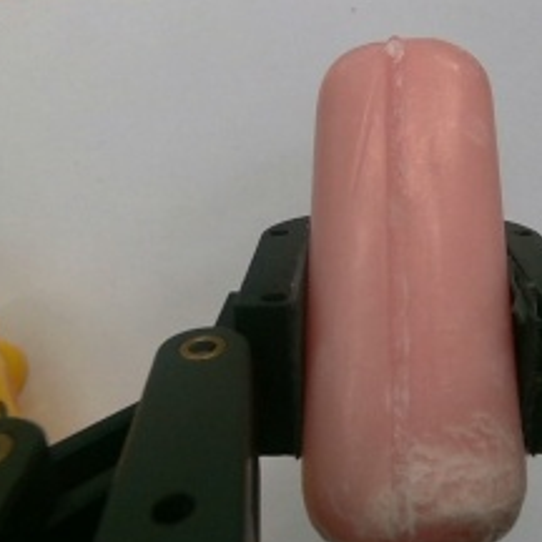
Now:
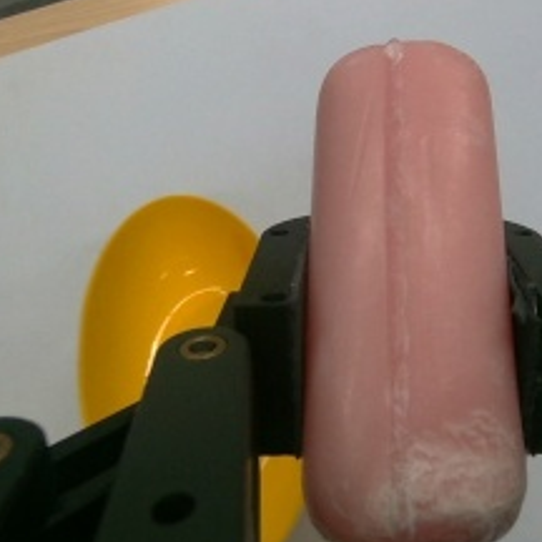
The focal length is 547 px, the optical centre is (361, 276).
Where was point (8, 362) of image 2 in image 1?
out of view
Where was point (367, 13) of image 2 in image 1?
[144, 20]
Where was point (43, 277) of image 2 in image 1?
out of view
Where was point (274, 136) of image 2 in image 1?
[35, 166]
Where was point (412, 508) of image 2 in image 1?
moved
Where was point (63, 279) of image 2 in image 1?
out of view
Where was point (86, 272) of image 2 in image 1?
out of view
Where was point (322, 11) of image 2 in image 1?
[94, 23]
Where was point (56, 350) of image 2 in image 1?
out of view
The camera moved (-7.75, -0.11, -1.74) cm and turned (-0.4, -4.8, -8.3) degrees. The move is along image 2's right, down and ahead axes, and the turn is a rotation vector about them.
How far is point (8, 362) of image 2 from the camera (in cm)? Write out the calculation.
Match in image 1: out of view, so can't triangulate
Depth by eye ≈ 23.3 cm
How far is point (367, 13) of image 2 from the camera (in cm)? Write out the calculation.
Match in image 1: (144, 20)
Lens distortion: small
With the camera's turn undone = (144, 20) rotated by (0.4, 4.8, 8.3) degrees = (233, -3)
Parallax in x = 233 − 367 = -134 px
Pixels from centre = 233 − 361 = -128 px
Depth = (focal length × move right − pixels from centre × move ahead) / parallax = (547 × (-7.75) − (-128) × (-1.74)) / (-134) = (-4239.25 − 222.72) / (-134) = -4461.97 / (-134) = 33.3 cm
